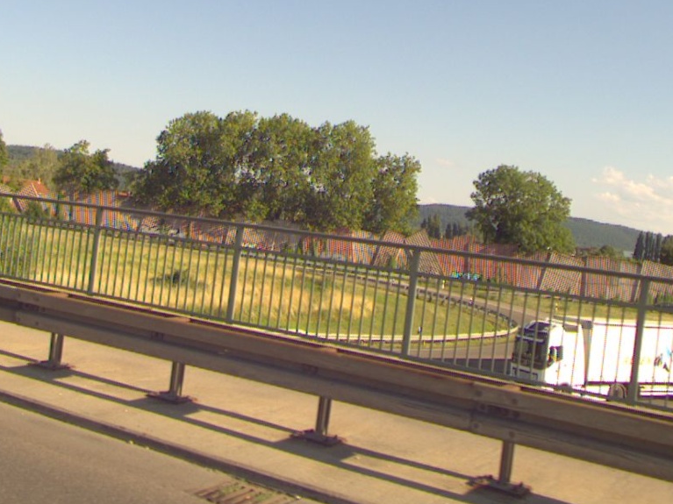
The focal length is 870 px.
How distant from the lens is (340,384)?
226 inches

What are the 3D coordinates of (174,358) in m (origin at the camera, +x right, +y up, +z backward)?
(-1.24, -0.75, -6.35)

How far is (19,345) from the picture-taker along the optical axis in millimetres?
8414

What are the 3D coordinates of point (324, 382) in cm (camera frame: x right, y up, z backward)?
(-12, -84, -585)

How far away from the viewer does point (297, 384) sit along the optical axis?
585 cm

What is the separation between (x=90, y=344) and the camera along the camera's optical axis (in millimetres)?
6735

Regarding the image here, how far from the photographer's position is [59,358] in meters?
7.43

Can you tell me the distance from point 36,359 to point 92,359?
0.58 meters

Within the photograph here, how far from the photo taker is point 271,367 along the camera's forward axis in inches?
237

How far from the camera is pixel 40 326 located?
6.97m

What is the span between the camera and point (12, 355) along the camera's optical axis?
25.9ft

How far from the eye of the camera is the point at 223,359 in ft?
20.4

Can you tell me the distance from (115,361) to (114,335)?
5.13 ft

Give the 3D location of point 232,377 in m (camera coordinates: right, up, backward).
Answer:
(-0.77, -0.85, -6.10)
